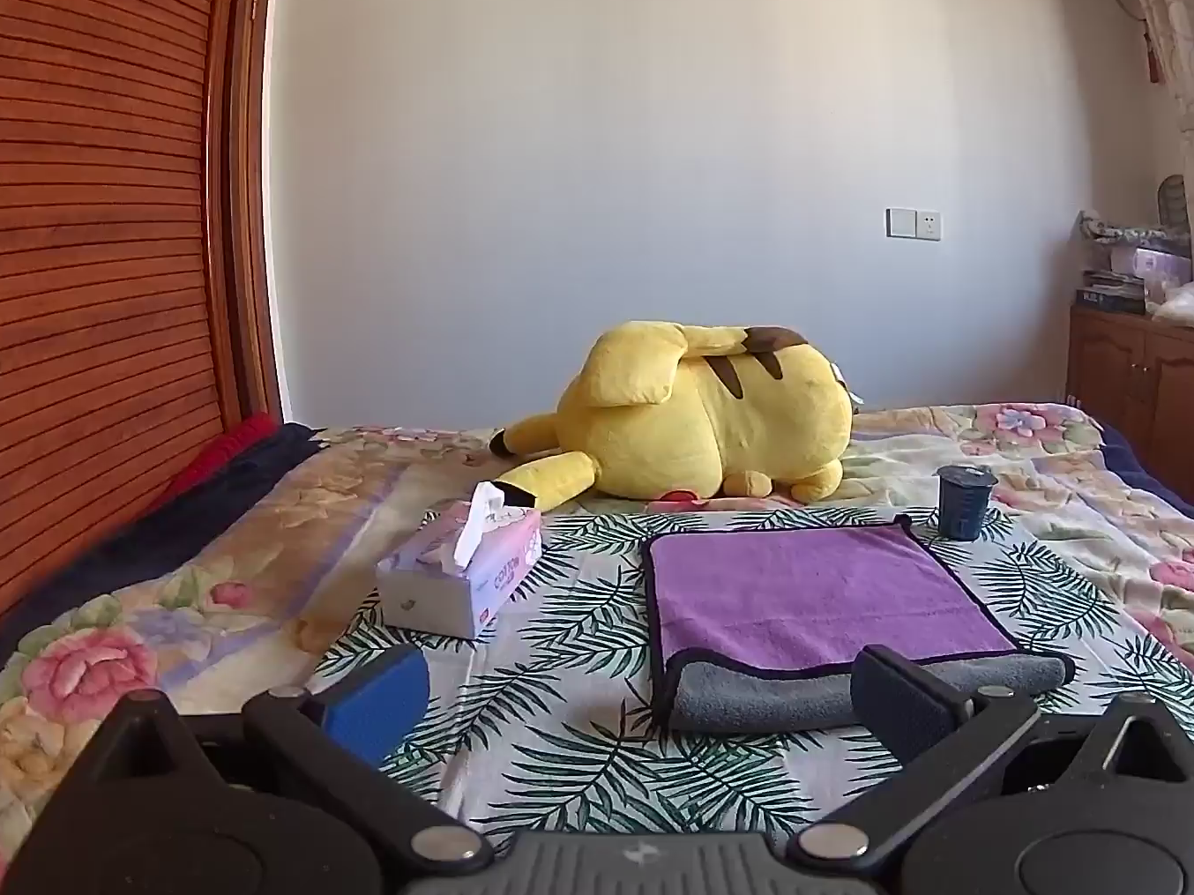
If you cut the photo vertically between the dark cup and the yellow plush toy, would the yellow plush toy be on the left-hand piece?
Yes.
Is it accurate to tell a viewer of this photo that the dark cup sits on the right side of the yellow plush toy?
Yes.
